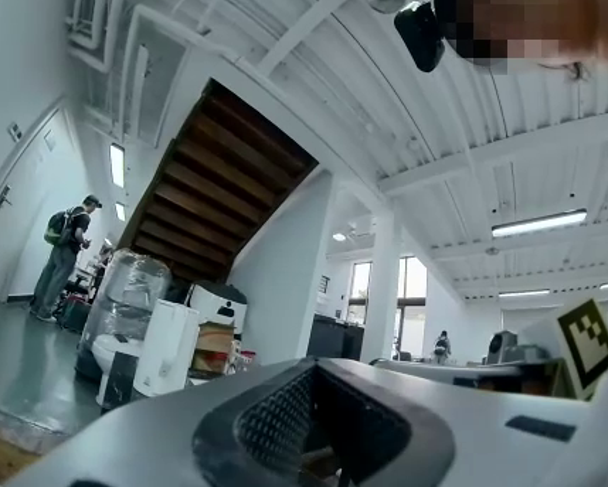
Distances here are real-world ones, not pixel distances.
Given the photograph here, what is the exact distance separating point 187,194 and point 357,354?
257.3 cm

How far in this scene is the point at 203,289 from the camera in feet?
6.07

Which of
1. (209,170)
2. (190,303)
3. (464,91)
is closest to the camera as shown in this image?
(464,91)

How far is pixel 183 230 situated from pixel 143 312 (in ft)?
3.73

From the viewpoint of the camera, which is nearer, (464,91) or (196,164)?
(464,91)

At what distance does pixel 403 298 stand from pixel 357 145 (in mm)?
6057

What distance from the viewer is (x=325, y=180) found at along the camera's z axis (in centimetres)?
215.5

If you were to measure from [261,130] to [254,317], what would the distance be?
180.6cm

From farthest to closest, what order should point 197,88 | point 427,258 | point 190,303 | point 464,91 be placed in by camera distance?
1. point 427,258
2. point 190,303
3. point 197,88
4. point 464,91

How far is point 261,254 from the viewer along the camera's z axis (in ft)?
8.14

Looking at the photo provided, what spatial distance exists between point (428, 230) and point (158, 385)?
3.47 m

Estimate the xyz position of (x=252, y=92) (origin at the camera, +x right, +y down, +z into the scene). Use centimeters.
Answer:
(-40.2, -116.7, 145.3)

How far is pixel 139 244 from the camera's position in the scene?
7.581ft

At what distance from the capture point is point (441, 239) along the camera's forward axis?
3107mm

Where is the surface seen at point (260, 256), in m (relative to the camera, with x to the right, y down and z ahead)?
(-0.516, 0.157, 2.486)

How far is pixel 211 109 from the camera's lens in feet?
5.53

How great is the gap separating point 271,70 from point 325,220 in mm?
1276

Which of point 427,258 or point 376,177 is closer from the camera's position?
point 376,177

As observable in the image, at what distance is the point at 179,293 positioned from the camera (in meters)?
2.25

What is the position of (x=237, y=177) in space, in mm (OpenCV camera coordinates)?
(-696, -689, 2149)

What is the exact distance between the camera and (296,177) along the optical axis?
2.26 m

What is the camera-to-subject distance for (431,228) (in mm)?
2918

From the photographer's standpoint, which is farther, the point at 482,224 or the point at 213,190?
the point at 482,224
